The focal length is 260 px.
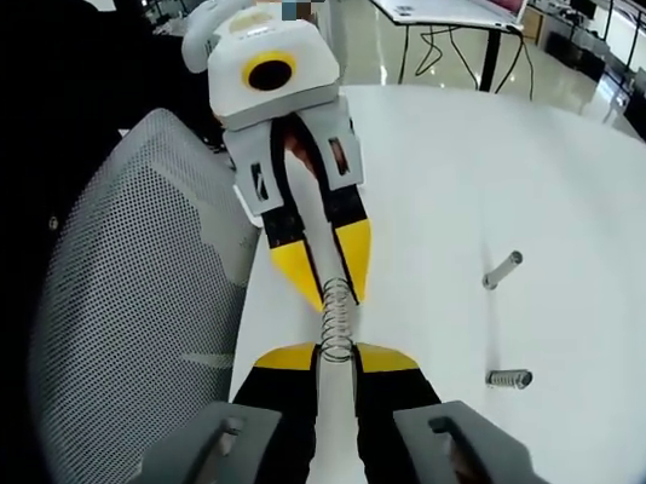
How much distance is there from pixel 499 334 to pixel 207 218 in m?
0.305

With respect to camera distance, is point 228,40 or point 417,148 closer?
point 228,40

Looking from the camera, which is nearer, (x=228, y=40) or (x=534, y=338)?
(x=228, y=40)

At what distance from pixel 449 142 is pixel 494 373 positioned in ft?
0.992

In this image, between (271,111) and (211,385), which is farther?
(211,385)

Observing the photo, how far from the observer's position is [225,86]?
0.347ft

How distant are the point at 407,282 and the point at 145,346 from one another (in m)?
0.245

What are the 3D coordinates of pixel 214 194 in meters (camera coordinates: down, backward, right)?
(-0.050, -0.248, -0.112)

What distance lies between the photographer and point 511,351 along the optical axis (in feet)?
0.574

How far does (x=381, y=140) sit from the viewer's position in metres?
0.337

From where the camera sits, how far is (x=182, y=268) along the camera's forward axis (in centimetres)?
21.2

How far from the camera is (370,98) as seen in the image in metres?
0.400

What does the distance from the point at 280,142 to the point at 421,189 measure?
0.610 ft

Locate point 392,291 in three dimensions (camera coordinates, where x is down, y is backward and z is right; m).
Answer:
(0.045, -0.229, 0.064)

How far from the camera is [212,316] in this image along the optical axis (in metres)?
0.234

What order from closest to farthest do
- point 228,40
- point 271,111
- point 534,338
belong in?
point 228,40, point 271,111, point 534,338

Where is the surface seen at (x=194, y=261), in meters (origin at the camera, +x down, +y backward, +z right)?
(0.019, -0.224, -0.123)

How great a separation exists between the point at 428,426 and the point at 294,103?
0.531ft

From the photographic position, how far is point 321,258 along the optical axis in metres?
0.258

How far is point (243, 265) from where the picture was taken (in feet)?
0.903

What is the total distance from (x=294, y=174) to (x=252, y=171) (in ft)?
0.600

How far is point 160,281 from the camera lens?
0.629 ft

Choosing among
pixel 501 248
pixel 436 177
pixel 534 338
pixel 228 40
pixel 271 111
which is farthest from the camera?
pixel 436 177
